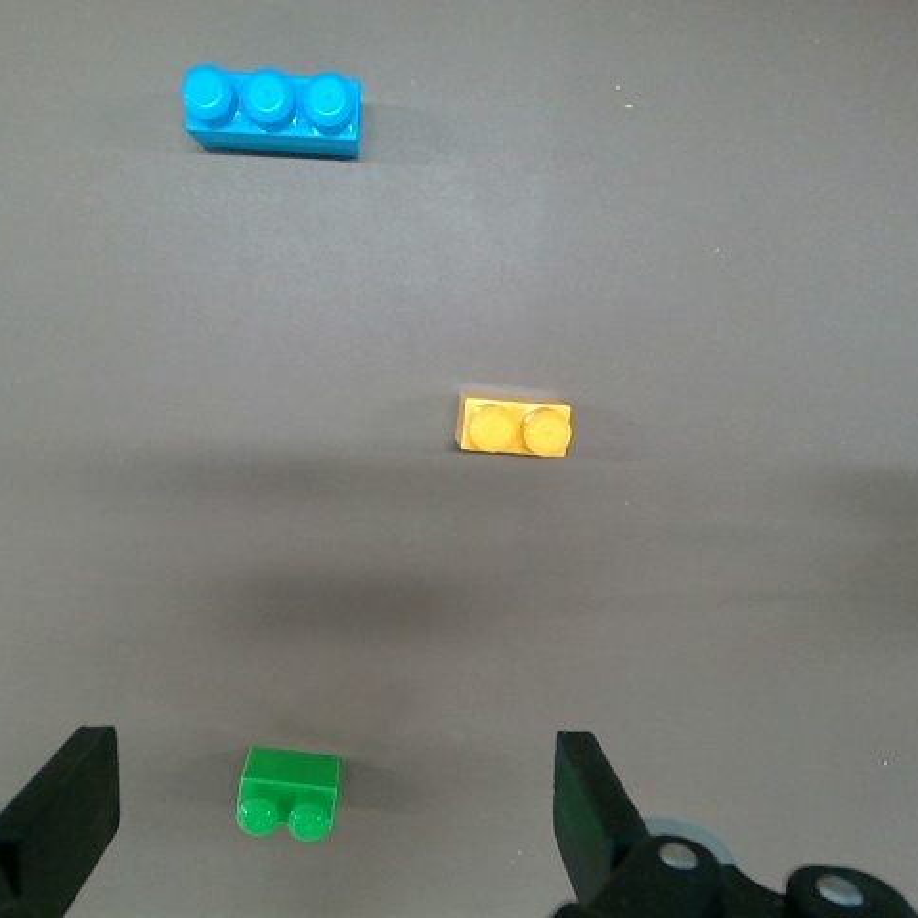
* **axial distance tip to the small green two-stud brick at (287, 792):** 29.4 cm
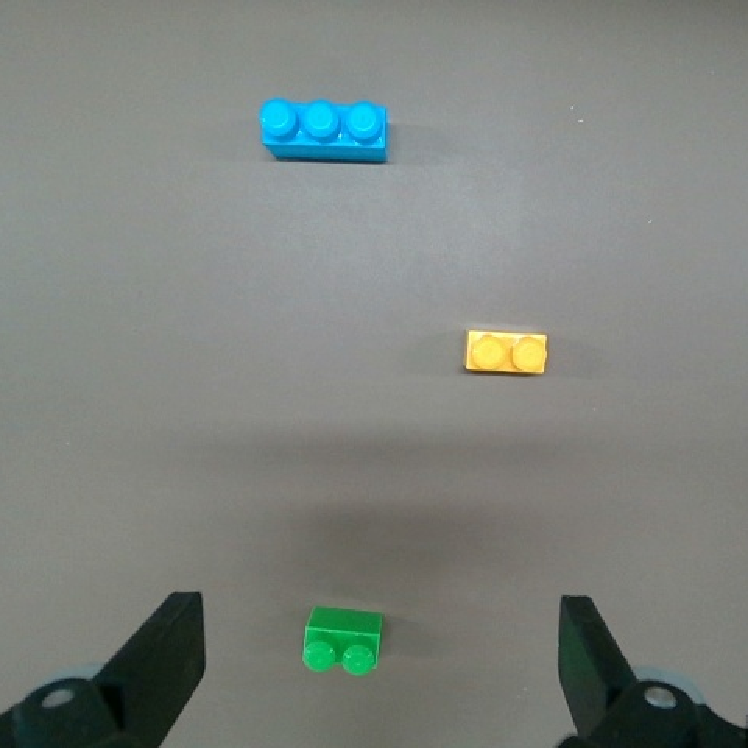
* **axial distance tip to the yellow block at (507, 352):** 31.5 cm
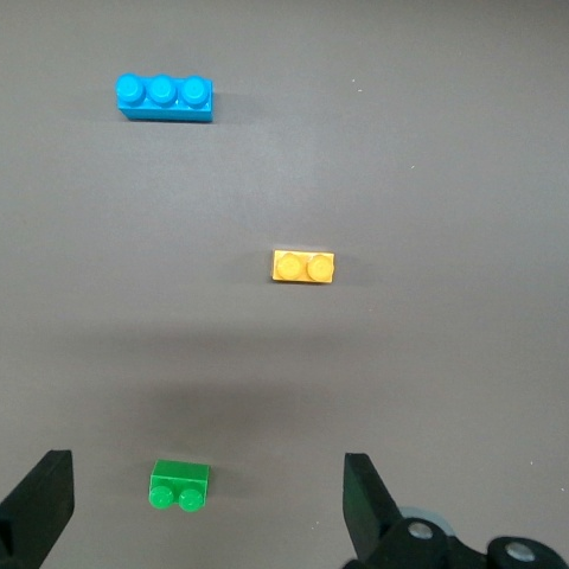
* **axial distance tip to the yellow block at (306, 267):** 31.7 cm
